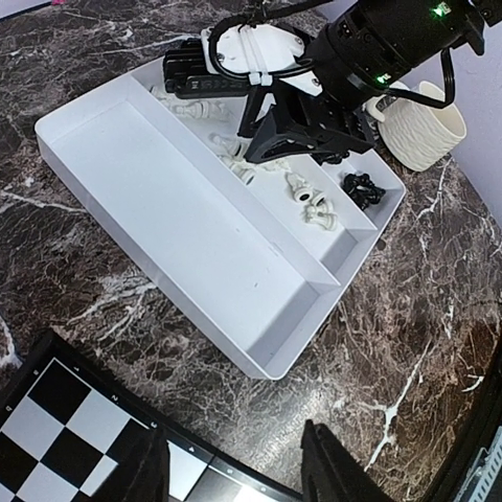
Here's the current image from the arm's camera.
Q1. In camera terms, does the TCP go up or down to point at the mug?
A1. up

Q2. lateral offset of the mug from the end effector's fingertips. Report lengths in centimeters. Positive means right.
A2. 23.2

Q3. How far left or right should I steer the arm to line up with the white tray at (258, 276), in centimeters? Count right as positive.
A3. 2.2

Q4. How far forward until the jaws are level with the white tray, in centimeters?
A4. 20.2

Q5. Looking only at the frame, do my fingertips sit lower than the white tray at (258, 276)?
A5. yes

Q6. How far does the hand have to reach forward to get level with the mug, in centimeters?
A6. 34.9

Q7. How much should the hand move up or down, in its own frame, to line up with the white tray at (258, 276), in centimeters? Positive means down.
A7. 5.2

